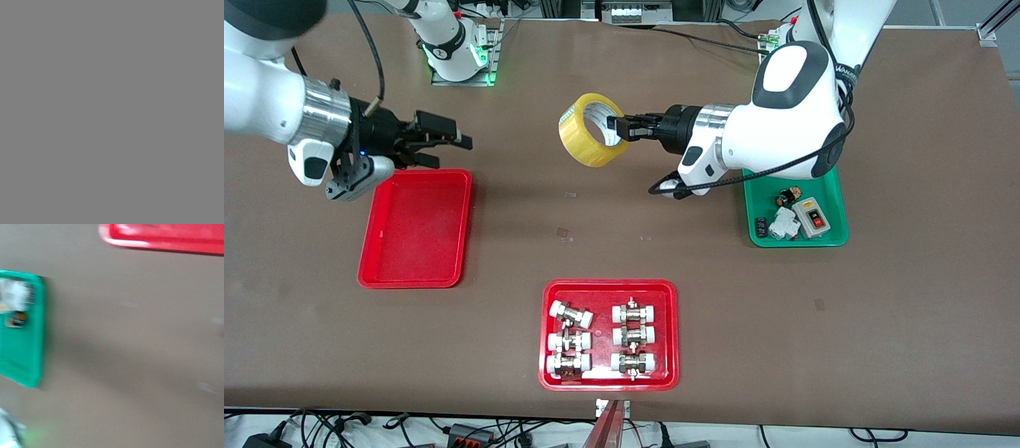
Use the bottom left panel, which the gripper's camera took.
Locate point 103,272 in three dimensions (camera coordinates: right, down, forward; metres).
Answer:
(-0.019, -0.146, 0.718)

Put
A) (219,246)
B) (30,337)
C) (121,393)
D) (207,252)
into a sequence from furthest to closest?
(30,337)
(121,393)
(207,252)
(219,246)

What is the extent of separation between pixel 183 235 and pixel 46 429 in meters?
0.678

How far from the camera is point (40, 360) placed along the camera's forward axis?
0.892 m

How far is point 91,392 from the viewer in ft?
2.590

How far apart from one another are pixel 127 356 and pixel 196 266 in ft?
0.808

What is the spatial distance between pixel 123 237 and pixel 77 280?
0.173 metres

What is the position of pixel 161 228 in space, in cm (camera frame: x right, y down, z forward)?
(9.7, -20.8, 60.7)

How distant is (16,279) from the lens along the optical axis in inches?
35.54

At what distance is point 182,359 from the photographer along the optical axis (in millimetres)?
616

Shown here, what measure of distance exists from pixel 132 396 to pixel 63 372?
23.5 cm

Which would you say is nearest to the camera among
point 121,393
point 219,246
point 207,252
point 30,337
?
point 219,246

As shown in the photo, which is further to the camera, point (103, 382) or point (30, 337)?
point (30, 337)

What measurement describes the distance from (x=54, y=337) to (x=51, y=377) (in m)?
0.123

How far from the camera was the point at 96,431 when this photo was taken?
79.6cm

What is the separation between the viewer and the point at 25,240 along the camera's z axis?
2.911 feet

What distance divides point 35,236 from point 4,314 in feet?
0.875

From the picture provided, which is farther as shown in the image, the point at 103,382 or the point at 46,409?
the point at 46,409

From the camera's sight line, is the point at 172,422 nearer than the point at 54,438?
Yes

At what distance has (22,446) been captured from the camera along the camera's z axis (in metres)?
1.031

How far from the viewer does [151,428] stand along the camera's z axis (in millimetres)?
681

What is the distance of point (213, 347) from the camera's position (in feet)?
1.879

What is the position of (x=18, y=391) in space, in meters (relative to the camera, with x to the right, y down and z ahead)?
(-0.311, 0.185, 1.004)
